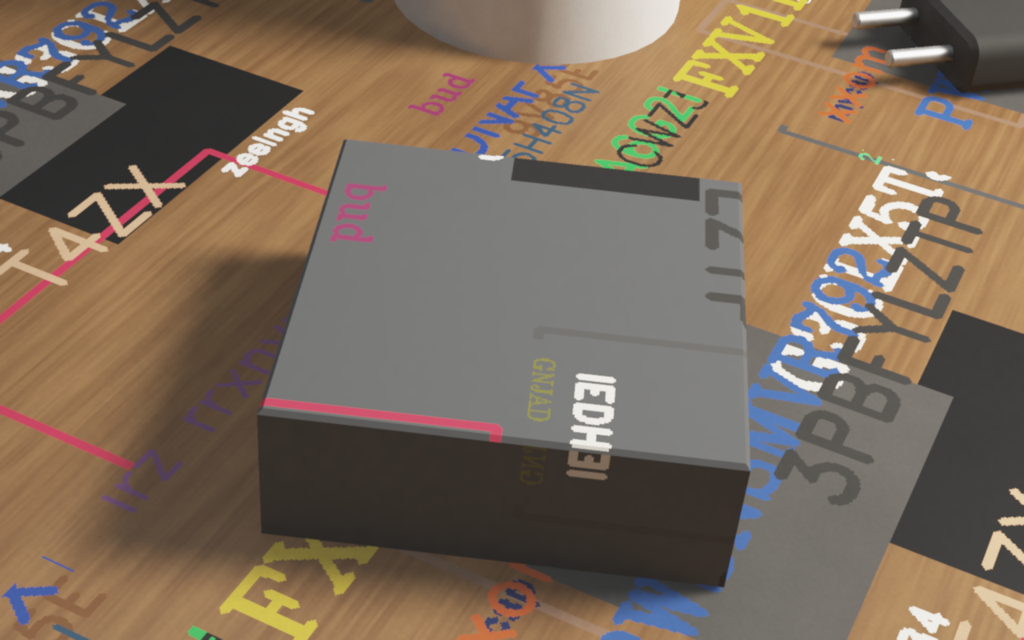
* **larger camera distance the box near [515, 366] or the charger near [958, 40]:** charger
* **far object the spot at [354, 442] vs the spot at [250, 400]:** spot at [250, 400]
* **range to the spot at [826, 238] (centimeters):** 35.5
* **the spot at [716, 81] z distance from camera (centimeters):** 40.4
* **the spot at [734, 386] range from camera (centimeters):** 27.2
* **the spot at [981, 96] depth from viewpoint (centimeters):** 40.7
